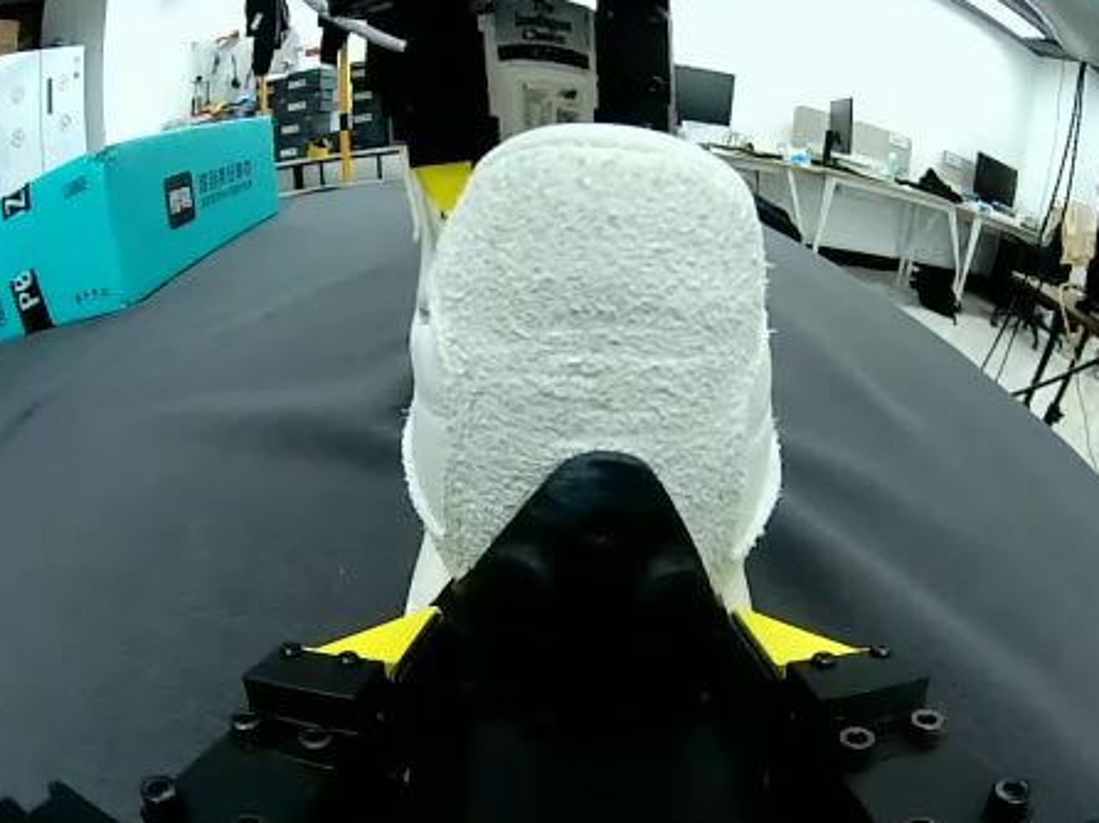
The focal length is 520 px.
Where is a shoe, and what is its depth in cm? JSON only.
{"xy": [587, 331], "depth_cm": 7.5}
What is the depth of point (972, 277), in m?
3.385
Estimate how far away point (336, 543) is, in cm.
14.8
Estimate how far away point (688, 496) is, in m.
0.083
